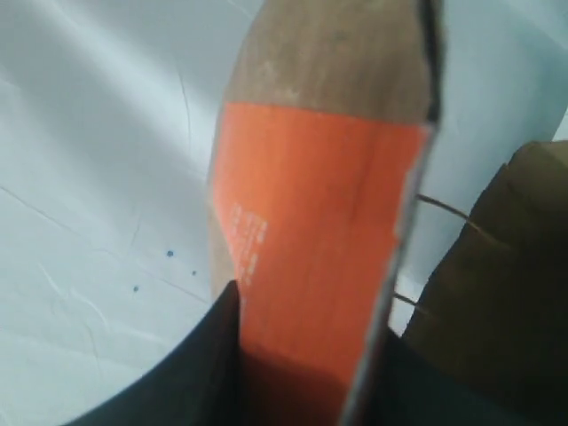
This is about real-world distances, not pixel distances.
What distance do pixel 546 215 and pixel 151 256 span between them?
1.442ft

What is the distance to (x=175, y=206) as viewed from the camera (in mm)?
554

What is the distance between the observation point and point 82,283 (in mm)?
557

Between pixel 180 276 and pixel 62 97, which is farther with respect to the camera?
pixel 180 276

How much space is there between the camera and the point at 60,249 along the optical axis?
53.8 cm

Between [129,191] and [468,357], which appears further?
[129,191]

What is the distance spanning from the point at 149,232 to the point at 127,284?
7.7 centimetres

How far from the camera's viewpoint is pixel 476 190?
684mm

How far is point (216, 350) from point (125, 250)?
20.12 inches

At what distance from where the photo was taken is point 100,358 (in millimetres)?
588

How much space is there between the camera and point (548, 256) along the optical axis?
32.6 centimetres

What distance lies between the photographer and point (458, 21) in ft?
1.995

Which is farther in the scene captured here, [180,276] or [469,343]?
[180,276]

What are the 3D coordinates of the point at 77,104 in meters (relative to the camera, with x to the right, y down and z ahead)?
(-0.228, -0.098, 0.488)

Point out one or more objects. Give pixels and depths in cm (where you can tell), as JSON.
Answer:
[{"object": "brown-orange pouch", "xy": [319, 203]}, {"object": "bag", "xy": [507, 292], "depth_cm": 32.6}]

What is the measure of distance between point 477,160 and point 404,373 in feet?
2.173

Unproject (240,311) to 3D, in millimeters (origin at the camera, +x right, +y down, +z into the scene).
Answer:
(-9, 26, 97)

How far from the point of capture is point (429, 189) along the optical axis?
663 mm
